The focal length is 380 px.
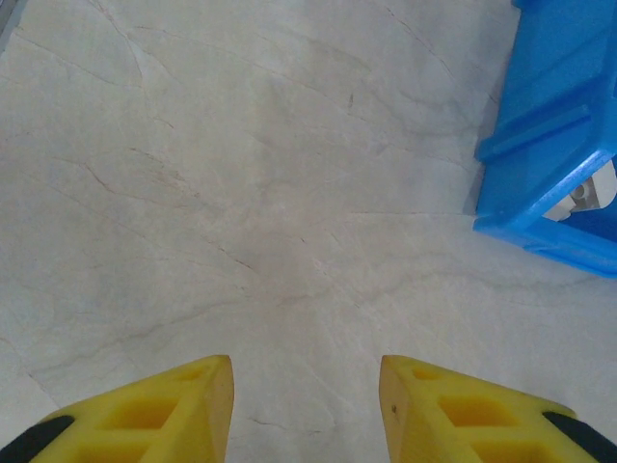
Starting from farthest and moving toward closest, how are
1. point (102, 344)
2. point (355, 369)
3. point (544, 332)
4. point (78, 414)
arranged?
point (544, 332) > point (355, 369) > point (102, 344) > point (78, 414)

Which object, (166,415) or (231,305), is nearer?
(166,415)

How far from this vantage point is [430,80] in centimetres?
28.9

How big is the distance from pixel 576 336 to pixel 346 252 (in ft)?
0.65

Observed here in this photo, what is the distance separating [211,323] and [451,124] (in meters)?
0.23

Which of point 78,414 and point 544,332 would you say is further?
point 544,332

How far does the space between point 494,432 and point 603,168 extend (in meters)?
0.29

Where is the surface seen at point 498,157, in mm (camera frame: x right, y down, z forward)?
(138, -53, 265)

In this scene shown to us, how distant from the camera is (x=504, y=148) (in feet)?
0.82

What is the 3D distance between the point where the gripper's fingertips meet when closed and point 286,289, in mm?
165

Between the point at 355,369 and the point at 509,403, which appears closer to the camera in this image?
the point at 509,403

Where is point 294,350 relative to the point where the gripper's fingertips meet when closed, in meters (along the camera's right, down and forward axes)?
(-0.007, 0.044, 0.163)

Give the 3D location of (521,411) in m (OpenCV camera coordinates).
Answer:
(0.037, 0.030, 0.063)

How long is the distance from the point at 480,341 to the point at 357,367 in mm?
96

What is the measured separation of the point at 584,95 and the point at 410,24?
0.478 ft

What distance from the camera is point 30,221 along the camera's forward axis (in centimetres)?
23.4

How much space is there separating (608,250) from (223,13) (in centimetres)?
30.3

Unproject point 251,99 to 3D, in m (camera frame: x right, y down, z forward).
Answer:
(-0.036, -0.093, 0.264)

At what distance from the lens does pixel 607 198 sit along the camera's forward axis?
26.5 cm

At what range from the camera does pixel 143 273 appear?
24.3 centimetres

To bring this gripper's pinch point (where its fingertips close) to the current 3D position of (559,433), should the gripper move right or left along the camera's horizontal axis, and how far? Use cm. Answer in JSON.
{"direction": "right", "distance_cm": 3.8}

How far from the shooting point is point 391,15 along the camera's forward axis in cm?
28.8

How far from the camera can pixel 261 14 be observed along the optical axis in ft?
0.89

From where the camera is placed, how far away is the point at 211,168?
0.840 ft

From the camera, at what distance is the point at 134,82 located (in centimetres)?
25.2

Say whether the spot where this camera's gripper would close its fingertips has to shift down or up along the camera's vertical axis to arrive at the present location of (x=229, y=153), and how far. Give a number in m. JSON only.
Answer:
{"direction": "up", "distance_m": 0.089}

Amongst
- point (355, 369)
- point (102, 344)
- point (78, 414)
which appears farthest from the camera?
point (355, 369)
